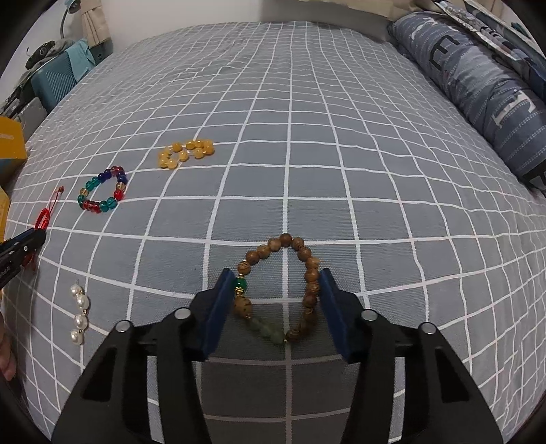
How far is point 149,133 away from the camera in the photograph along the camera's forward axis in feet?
0.68

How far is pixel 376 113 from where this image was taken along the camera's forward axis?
26.6cm

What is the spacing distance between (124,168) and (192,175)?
0.292 feet

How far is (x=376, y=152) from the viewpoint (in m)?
0.20

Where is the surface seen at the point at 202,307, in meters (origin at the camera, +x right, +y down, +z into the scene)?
(-0.031, 0.035, 0.078)

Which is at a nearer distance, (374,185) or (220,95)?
(374,185)

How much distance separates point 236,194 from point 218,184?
0.062 ft

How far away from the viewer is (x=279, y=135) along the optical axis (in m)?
0.20

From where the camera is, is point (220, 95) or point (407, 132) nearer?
point (407, 132)

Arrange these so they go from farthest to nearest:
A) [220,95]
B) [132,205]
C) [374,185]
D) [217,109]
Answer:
[220,95] > [217,109] > [374,185] > [132,205]

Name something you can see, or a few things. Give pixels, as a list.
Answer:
- wooden bead bracelet [309,269]

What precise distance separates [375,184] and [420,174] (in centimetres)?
7.3

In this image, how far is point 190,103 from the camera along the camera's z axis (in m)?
0.25

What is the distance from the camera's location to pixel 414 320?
108mm

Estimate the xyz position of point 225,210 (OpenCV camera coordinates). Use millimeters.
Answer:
(-38, -9, 146)

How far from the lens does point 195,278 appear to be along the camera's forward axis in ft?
0.39

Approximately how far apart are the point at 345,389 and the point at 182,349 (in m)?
0.09

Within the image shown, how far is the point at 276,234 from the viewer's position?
0.451ft
